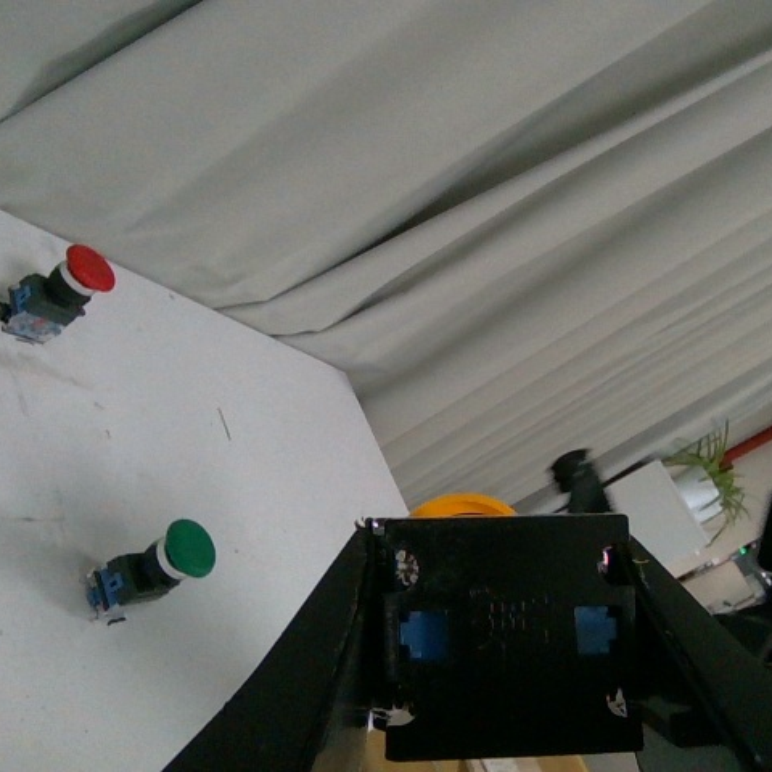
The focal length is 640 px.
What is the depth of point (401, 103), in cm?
55.0
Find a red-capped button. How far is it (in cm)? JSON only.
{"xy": [87, 266], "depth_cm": 44.4}
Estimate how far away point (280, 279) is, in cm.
71.0
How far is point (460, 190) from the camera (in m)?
0.700
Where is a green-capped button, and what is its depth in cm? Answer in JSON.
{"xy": [188, 542], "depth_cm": 39.3}
